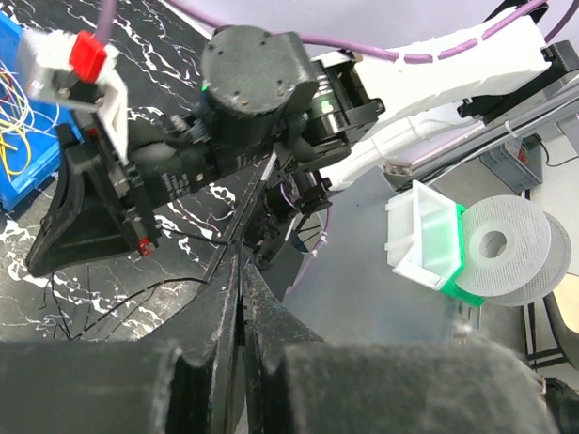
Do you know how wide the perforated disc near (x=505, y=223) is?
approximately 14.4 cm
